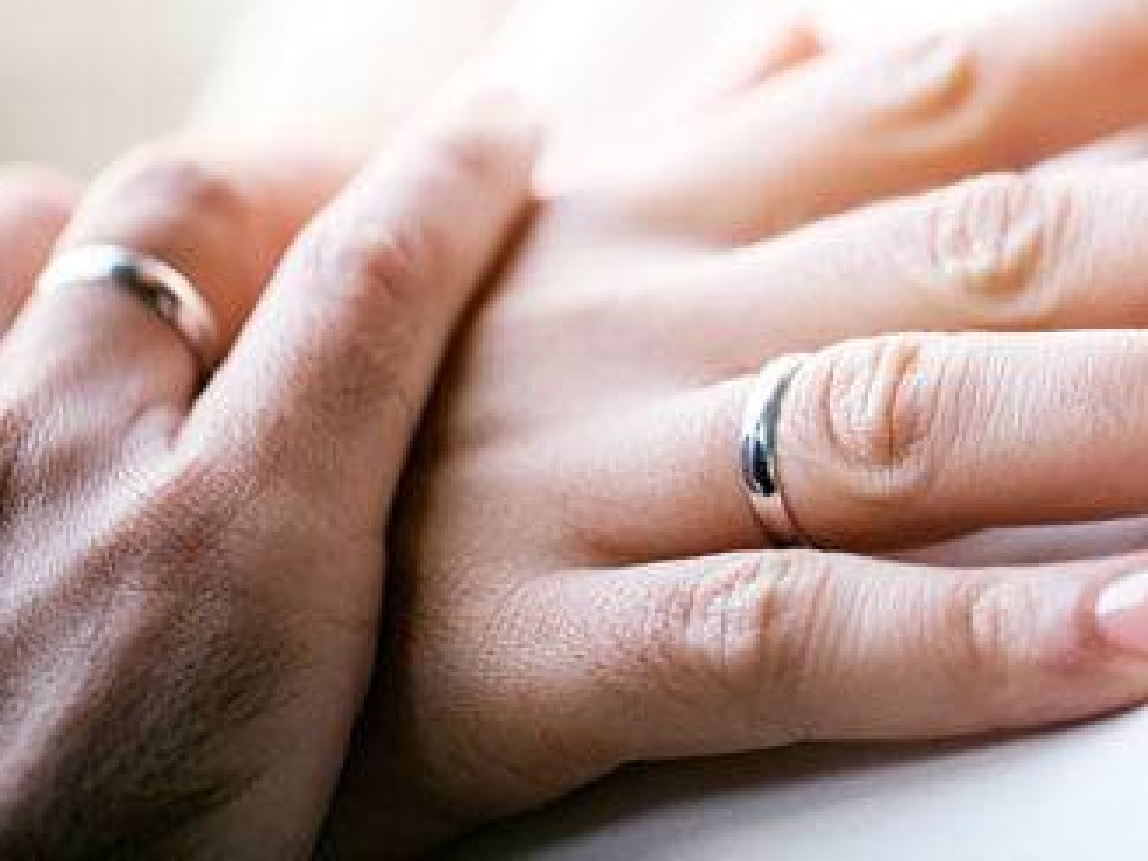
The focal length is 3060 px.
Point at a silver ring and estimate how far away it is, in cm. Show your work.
Position in the image: (145, 292)
Endpoints: (61, 253), (218, 330)
Apparent size = √((218 − 61)² + (330 − 253)²) = 175 px
True size ≈ 1.8 cm
Distance from the camera = focal length × true size ÷ apparent size = 3060 × 1.8 ÷ 175 = 31.5 cm
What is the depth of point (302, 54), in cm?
40.0
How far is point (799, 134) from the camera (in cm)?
32.5
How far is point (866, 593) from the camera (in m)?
0.268
